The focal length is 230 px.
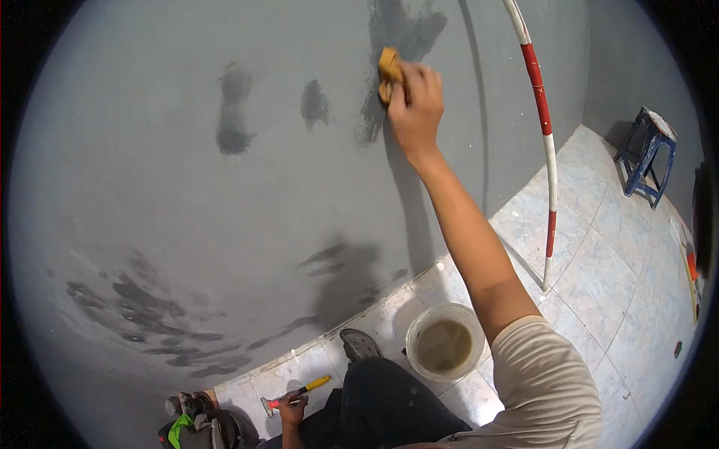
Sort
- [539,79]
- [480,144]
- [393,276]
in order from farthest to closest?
[393,276]
[480,144]
[539,79]

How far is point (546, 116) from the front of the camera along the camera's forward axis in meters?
0.277

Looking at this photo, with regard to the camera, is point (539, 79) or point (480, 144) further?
point (480, 144)

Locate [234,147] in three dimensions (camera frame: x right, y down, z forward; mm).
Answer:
(-172, -101, 273)

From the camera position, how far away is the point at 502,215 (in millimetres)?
808

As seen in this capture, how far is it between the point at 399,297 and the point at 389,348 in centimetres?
18.8

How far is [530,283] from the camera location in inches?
24.51

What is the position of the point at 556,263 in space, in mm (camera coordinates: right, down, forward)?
(734, 159, 608)

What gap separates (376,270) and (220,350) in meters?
0.590

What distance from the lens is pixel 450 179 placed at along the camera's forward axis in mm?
321

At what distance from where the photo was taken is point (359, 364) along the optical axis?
0.517 meters

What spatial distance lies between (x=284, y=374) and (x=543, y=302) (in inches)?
39.04

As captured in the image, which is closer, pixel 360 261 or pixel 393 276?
pixel 360 261

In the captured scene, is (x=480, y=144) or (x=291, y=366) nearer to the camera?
(x=480, y=144)

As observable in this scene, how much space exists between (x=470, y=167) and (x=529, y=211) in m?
0.473

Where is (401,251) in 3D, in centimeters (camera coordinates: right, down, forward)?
(11.7, 8.6, 63.8)

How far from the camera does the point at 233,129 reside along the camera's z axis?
0.255 m

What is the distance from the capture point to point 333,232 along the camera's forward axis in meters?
0.469

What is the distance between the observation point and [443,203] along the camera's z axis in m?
0.328

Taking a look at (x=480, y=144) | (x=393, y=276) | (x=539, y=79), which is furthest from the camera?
(x=393, y=276)

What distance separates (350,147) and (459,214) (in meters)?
0.203

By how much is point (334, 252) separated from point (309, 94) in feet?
1.112

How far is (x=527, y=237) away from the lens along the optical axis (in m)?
0.718
